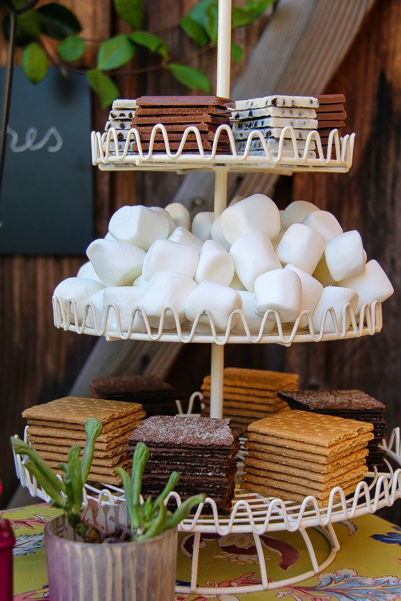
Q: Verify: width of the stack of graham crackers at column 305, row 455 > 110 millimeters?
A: Nope
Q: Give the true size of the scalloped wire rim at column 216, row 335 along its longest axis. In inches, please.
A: I make the scalloped wire rim at column 216, row 335 about 7.7 inches.
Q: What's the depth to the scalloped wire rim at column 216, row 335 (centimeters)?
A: Approximately 60.4 centimeters.
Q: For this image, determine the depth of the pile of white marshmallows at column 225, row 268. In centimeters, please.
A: I'd say 64.1 centimeters.
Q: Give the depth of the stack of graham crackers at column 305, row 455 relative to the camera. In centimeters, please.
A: 62.6 centimeters or so.
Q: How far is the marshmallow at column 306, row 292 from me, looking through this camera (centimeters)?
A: Depth: 62.7 centimeters.
